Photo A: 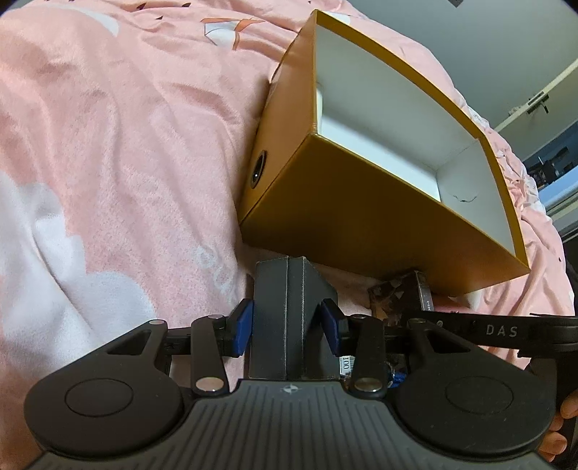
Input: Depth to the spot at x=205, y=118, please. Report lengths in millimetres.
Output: About 200 millimetres.
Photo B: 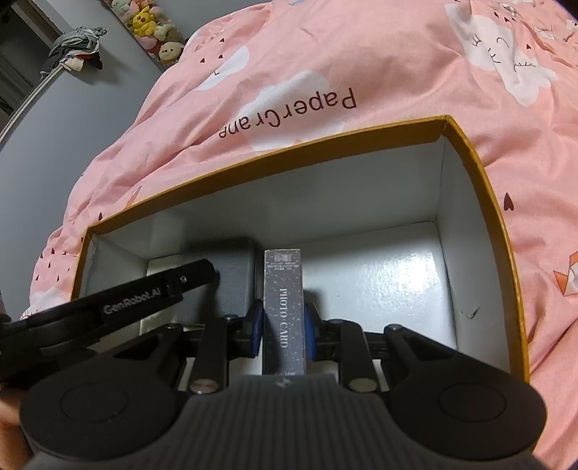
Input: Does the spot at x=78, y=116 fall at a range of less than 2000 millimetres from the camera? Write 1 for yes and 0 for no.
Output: 1
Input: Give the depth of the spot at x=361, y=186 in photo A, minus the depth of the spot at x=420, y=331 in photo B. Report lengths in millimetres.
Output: -46 millimetres.
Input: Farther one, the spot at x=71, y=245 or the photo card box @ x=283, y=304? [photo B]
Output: The spot at x=71, y=245.
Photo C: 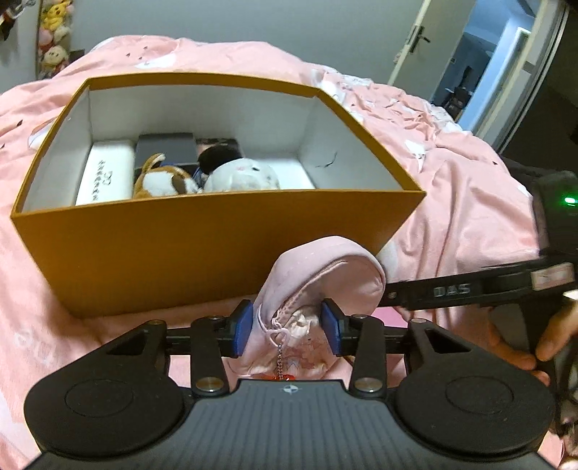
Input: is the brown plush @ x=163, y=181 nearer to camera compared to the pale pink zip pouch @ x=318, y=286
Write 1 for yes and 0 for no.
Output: 0
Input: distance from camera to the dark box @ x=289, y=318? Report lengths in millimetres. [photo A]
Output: About 129 millimetres.
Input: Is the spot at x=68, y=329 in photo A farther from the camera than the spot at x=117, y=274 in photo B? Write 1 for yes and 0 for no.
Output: 0
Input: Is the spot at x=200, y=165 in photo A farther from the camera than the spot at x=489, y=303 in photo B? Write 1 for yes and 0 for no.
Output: 1
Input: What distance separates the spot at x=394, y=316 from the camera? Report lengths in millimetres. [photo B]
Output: About 192 millimetres.
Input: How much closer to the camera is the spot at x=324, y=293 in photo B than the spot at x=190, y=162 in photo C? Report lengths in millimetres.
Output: 48 millimetres.
